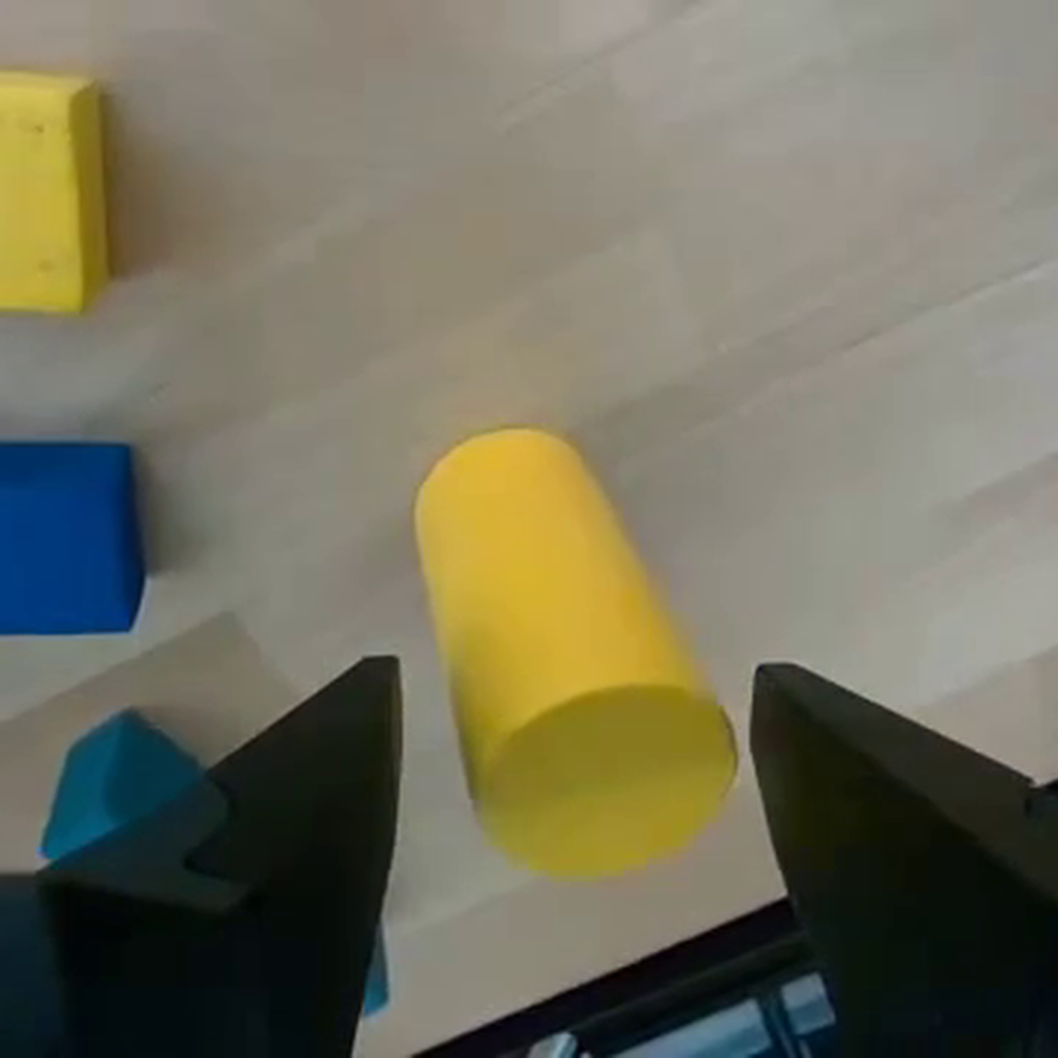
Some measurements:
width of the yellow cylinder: 2.6 cm
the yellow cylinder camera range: 9.7 cm
